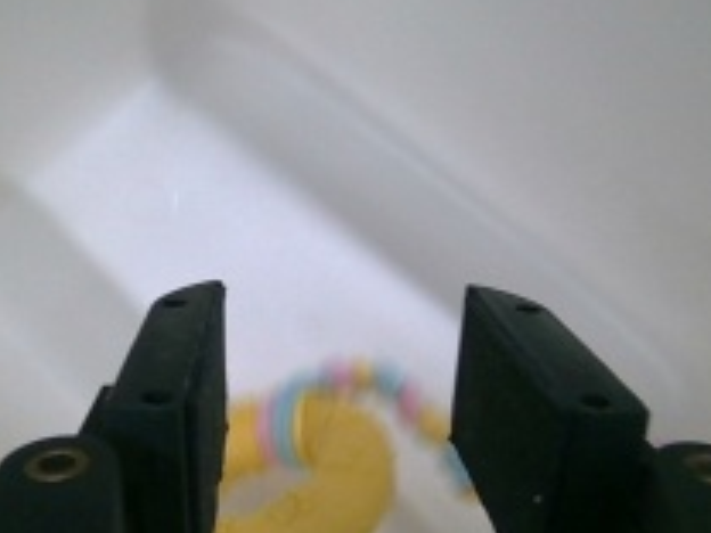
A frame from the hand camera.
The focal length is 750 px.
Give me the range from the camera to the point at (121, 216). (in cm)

Somewhere near 27.2 centimetres.

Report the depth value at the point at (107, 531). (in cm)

It's 5.8 centimetres away.

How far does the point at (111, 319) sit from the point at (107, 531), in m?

Estimated: 0.210 metres.

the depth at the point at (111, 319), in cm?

I'd estimate 25.7 centimetres.

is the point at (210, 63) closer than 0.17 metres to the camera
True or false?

false

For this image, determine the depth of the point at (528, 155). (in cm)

Maybe 25.0 centimetres.

